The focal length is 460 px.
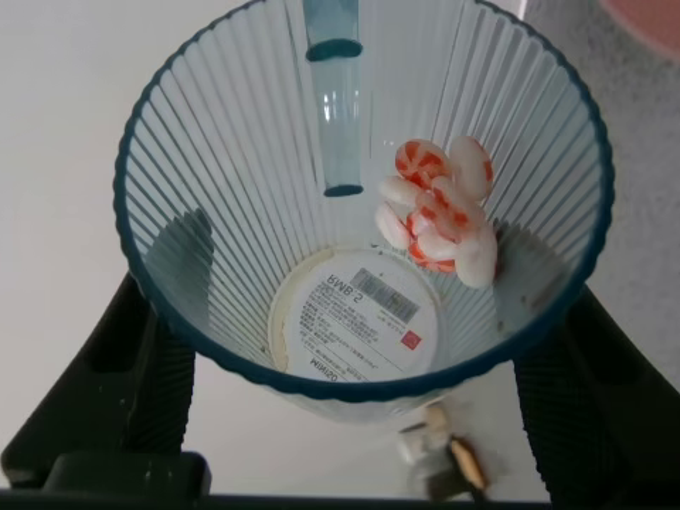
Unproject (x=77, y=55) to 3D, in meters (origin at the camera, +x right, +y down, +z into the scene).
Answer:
(-0.206, -0.156, 0.341)

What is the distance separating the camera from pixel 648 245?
29.2cm

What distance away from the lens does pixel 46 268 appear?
433 mm

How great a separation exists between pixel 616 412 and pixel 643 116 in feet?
0.792

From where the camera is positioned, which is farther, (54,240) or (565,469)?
(54,240)

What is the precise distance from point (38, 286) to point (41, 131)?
168 mm

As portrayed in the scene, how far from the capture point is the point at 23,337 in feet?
1.539

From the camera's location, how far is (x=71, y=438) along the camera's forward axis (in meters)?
0.065

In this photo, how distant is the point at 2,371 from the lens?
48.6 cm

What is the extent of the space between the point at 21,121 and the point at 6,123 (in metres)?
0.014

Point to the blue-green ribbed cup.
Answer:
(231, 184)

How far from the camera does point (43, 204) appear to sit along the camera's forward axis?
1.302 ft

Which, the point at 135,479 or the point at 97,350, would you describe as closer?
the point at 135,479

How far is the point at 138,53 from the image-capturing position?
347 mm

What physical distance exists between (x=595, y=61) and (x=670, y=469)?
27.0 cm

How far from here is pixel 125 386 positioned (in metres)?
0.073

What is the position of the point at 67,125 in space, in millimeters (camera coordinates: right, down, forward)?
(-226, -108, 362)

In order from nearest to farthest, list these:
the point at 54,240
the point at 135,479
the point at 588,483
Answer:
the point at 135,479 → the point at 588,483 → the point at 54,240
